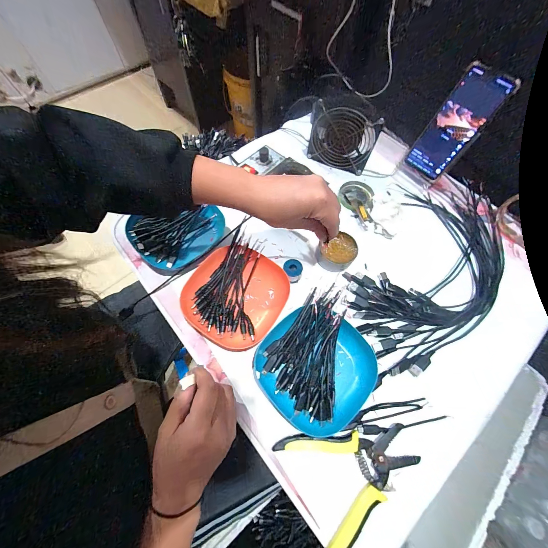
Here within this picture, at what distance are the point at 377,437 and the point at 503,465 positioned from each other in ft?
1.546

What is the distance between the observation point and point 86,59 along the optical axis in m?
1.446

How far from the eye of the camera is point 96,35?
1.328m

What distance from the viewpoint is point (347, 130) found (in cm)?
43.9

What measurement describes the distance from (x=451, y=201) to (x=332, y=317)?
13.85 inches

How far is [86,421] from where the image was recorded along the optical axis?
8.20 inches

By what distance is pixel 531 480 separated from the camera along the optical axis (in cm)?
56.0

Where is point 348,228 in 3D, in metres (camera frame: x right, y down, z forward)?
(0.136, -0.084, 0.451)

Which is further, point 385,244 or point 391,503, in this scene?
point 385,244

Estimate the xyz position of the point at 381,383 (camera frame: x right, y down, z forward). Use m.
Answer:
(0.144, 0.147, 0.331)

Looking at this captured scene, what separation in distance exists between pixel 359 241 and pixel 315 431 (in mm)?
303

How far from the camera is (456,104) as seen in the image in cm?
41.4

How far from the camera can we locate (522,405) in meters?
0.583

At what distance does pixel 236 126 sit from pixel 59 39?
3.576ft

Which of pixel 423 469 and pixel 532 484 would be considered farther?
pixel 532 484

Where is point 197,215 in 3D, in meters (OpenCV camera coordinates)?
(-0.129, -0.099, 0.418)

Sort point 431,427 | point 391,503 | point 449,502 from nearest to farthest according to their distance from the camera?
point 391,503 → point 431,427 → point 449,502

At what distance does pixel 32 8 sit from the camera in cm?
119.6

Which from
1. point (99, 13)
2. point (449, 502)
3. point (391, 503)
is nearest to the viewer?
point (391, 503)

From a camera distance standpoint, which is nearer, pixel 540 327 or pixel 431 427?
pixel 431 427

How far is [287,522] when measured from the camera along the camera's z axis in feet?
1.474

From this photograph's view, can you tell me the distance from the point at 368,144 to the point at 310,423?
0.464 meters
